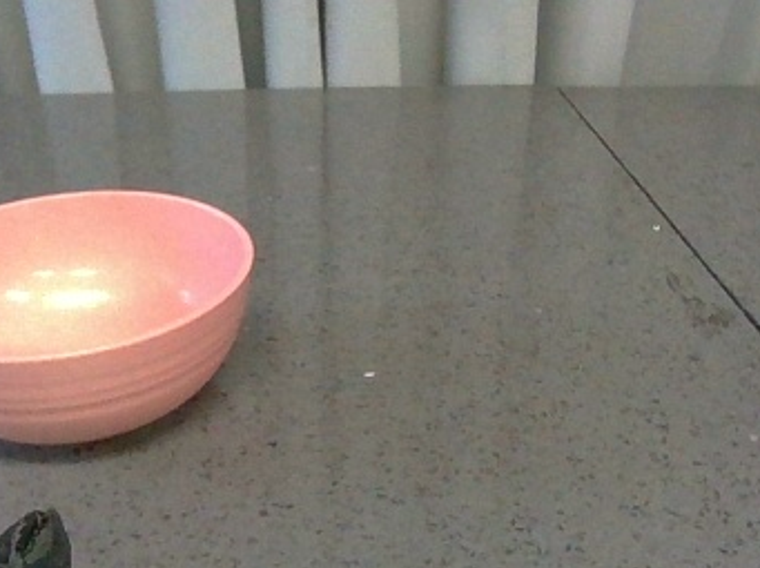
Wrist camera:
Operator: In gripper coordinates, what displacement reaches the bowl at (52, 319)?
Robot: 0.126 metres left / 0.115 metres down / 0.252 metres forward.
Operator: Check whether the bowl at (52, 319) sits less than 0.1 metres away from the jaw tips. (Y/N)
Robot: N.
